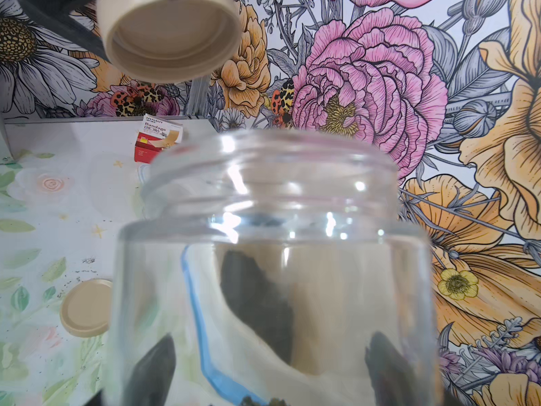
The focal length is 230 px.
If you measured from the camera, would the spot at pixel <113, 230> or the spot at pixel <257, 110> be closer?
the spot at pixel <113, 230>
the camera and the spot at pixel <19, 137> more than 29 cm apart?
yes
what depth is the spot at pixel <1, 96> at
50.7 cm
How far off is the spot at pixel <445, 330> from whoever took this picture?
45.5 cm
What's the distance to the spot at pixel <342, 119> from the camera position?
50.3 cm
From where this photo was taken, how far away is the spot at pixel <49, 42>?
49.9 cm
